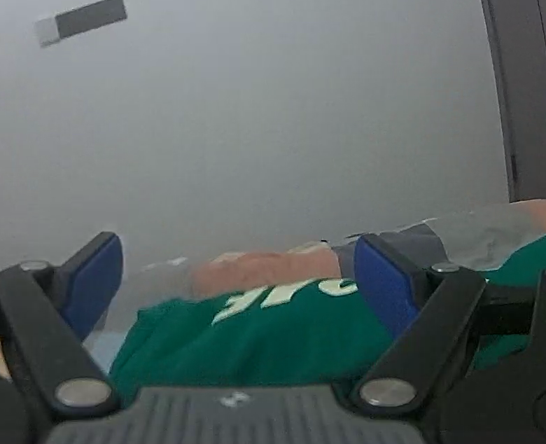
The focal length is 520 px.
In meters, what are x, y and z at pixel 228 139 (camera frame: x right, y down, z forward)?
(-0.149, -0.279, 1.736)

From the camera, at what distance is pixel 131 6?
1.562m

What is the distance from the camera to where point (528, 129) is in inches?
61.20

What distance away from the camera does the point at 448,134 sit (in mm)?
1770

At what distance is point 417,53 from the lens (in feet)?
5.471

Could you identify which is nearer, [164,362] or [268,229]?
[164,362]

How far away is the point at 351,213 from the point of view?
6.090 feet

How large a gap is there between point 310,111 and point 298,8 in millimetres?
349

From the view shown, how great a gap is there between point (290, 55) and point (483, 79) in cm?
70.6

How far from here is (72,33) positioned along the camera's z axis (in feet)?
5.166

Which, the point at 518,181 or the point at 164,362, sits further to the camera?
the point at 518,181

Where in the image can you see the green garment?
[264,329]

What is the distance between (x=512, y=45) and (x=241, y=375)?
1492mm

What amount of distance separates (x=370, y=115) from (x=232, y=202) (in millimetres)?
564

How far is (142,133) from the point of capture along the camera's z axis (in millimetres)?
1711

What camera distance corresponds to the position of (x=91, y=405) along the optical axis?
0.059m

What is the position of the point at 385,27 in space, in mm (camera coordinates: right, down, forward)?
(385, -639, 1634)
